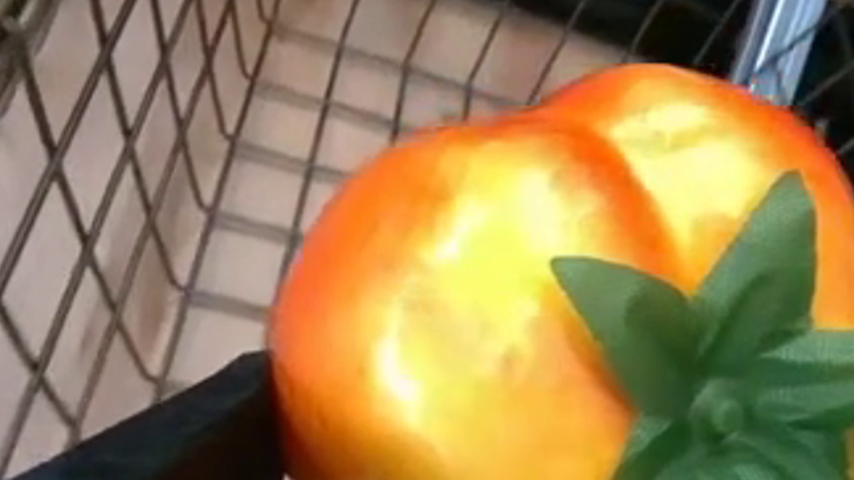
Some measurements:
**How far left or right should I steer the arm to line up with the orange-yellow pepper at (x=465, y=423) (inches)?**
That's 0.5 inches to the left.

